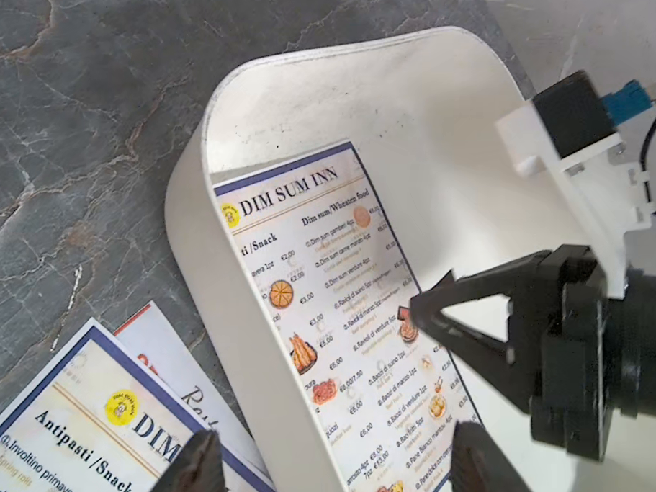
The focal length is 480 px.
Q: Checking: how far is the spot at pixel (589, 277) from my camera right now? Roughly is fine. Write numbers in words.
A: Twenty-two centimetres.
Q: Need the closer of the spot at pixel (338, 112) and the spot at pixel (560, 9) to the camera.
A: The spot at pixel (338, 112).
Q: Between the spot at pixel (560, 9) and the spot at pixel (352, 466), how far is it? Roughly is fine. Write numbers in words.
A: Fifty centimetres.
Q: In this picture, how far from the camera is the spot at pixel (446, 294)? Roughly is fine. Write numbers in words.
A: Twenty-seven centimetres.
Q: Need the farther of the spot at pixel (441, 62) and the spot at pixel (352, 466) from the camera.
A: The spot at pixel (441, 62).
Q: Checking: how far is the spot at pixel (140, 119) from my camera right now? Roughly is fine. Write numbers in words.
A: Twenty-five centimetres.
